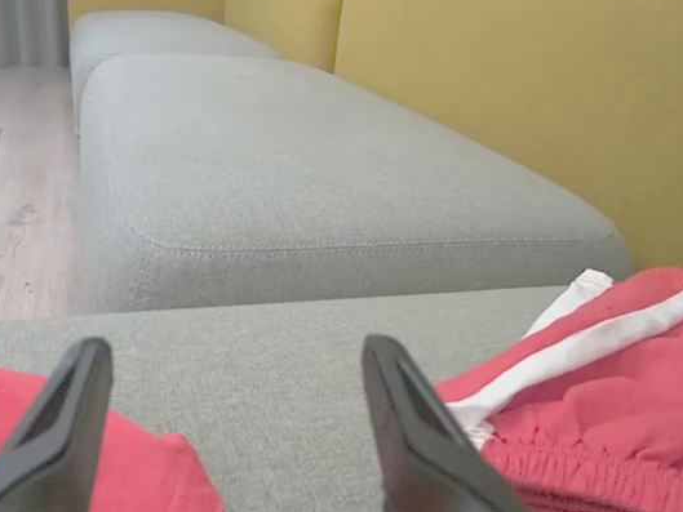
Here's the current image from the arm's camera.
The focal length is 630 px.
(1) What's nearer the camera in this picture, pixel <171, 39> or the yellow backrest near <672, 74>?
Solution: yellow backrest near <672, 74>
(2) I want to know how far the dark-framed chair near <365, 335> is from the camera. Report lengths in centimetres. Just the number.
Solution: not in frame
